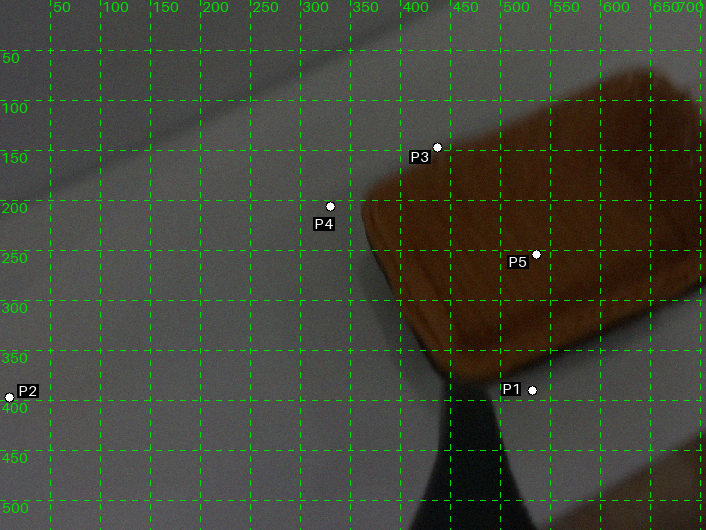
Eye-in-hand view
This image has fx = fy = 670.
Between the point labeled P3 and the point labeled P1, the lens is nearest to the point labeled P1.
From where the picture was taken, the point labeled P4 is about 752 mm away.
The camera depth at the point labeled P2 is 686 mm.
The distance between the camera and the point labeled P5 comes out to 693 mm.
